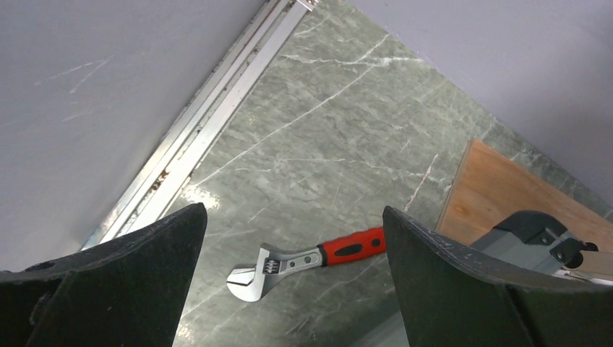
Question: From this vantage point, how far off is the spot at pixel x=139, y=324?
Answer: The spot at pixel x=139, y=324 sits about 9.1cm away.

Question: The spot at pixel x=423, y=196 is further than the spot at pixel x=568, y=247 by how much?
Answer: Estimated 22.4cm.

Question: Report the depth value at the spot at pixel x=496, y=205.
Answer: Close to 48.4cm.

Question: Measure how far the spot at pixel x=423, y=196 and the spot at pixel x=496, y=205 are from each other.
Answer: Best guess: 12.2cm.

Question: how far is the spot at pixel x=529, y=134 from the spot at pixel x=568, y=247 in real life
Answer: Estimated: 33.7cm.

Question: Nearer to camera: the spot at pixel x=529, y=134, or the spot at pixel x=370, y=310?
Answer: the spot at pixel x=370, y=310

